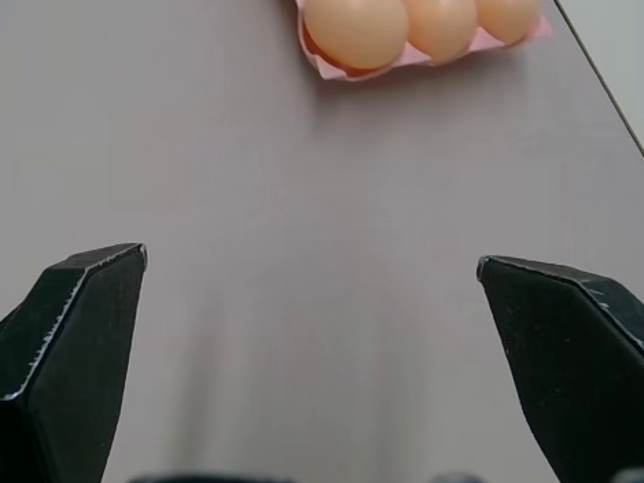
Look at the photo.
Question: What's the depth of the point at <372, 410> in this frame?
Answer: 20.7 centimeters.

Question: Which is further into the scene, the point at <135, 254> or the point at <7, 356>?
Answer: The point at <135, 254>.

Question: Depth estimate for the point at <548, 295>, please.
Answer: 8.3 centimeters.

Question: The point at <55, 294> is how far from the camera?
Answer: 6.7 centimeters.

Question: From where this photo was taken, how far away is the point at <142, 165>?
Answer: 22.0 centimeters.

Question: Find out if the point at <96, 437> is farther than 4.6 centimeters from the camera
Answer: Yes.

